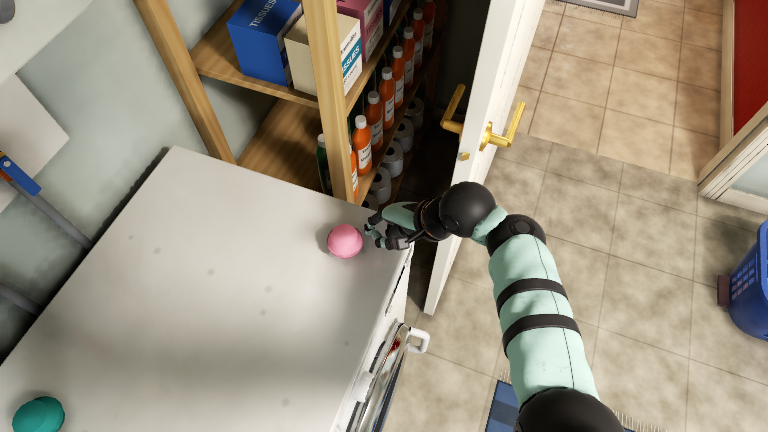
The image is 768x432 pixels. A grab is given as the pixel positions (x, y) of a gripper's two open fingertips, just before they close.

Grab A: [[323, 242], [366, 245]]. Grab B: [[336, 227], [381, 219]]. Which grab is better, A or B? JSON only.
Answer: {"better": "A", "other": "slips"}

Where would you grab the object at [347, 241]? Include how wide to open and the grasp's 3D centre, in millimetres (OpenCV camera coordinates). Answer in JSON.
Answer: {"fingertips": [[322, 247], [368, 240]], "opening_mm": 85, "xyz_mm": [-70, 51, 864]}

